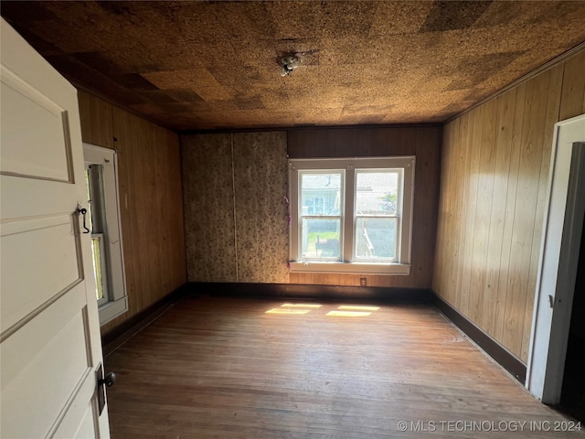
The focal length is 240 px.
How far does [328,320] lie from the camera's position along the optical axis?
9.55ft

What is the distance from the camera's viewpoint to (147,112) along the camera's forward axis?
8.85 ft

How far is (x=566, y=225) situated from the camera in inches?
61.6

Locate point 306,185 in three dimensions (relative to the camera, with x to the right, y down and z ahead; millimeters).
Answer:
(205, -496, 3512)

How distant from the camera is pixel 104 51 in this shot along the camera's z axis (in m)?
1.55

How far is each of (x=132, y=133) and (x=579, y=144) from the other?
3754 mm

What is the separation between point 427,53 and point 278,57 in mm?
971

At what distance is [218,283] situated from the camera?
12.3ft

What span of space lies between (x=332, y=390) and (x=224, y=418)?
784 mm

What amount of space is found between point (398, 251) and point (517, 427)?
81.4 inches

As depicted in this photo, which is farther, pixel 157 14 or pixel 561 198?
pixel 561 198

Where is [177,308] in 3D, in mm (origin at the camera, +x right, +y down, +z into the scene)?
(-1538, 1195, 3254)

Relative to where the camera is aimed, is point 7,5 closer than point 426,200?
Yes

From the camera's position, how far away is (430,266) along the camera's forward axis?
3.38 meters

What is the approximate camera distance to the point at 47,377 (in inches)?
26.3

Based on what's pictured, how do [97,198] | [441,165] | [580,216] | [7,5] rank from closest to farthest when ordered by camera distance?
[7,5], [580,216], [97,198], [441,165]

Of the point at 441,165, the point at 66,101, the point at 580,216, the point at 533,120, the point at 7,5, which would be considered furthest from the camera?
the point at 441,165

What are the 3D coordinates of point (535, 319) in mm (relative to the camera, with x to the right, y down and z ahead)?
(1759, 726, 1759)

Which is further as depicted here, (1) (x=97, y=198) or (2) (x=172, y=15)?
(1) (x=97, y=198)

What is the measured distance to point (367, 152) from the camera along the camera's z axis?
3.32 metres

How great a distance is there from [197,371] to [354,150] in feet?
10.0

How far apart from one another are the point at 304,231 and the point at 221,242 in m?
1.27

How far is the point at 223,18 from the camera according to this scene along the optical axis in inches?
50.1
